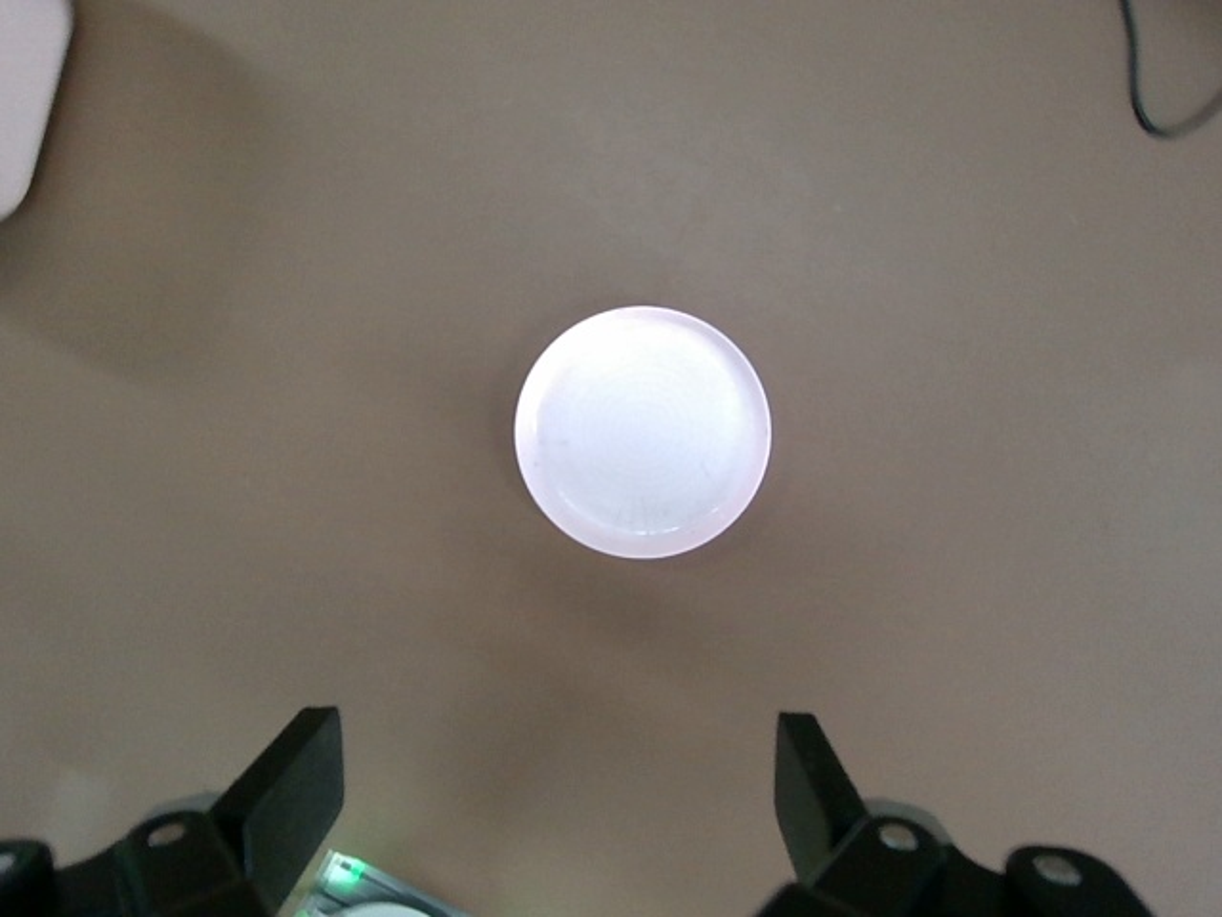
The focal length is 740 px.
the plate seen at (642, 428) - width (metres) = 0.185
